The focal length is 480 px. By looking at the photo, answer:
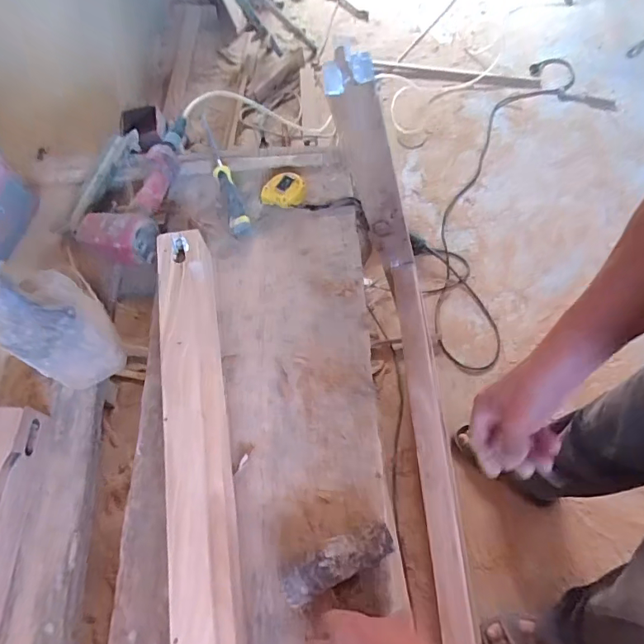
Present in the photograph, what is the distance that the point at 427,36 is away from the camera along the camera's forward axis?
1.735 meters

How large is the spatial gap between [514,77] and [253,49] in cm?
97.1

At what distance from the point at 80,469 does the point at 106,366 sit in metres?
0.129

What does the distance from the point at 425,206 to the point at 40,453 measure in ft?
4.389

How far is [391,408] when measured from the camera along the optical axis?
1414 millimetres

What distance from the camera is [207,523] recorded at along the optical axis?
488mm

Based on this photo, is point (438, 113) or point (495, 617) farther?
point (438, 113)

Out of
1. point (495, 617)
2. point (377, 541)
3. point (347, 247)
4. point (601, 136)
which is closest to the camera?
point (377, 541)

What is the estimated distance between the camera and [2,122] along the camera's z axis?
118.8 cm

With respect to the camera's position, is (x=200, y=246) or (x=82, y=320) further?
(x=200, y=246)

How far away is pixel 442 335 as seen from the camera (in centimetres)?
141.2

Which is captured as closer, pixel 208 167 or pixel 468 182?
pixel 208 167

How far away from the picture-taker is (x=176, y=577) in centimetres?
46.1

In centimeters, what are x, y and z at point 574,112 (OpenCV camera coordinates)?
(87.6, -72.7, 166.2)

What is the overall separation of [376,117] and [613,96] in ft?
5.113

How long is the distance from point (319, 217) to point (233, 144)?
1117 millimetres

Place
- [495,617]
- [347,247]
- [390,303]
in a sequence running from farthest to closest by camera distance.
[390,303] > [495,617] > [347,247]

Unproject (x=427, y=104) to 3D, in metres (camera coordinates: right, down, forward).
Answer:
(0.367, -0.759, 1.670)

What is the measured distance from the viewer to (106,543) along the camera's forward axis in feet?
3.806

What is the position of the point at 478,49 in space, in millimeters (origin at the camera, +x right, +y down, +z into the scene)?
(601, -1045, 1838)

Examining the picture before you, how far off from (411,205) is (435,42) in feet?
2.192

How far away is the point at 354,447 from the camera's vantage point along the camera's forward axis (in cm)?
60.3

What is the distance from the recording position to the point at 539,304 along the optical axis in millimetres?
1451
